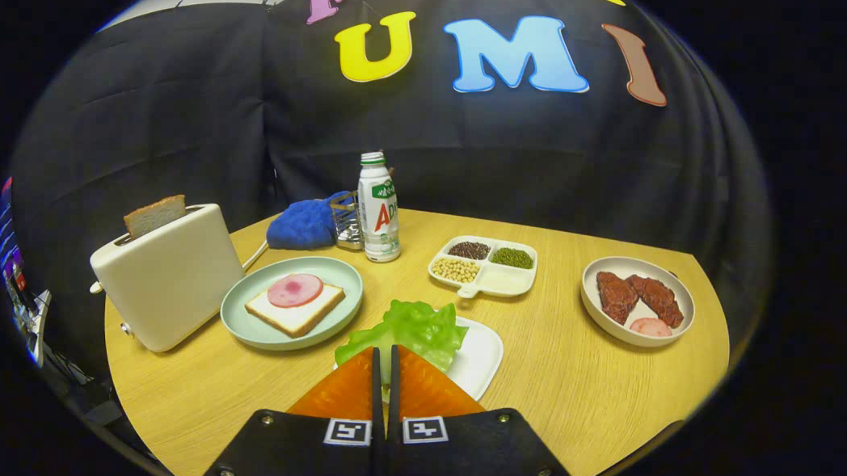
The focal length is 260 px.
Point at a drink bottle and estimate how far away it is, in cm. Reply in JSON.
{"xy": [377, 208], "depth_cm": 42.4}
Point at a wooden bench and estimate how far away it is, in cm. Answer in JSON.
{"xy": [566, 380], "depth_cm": 19.0}
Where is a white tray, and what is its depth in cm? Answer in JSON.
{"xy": [478, 360], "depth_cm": 23.7}
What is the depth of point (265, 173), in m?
1.116
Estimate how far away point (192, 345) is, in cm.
27.2
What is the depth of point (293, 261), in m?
0.431
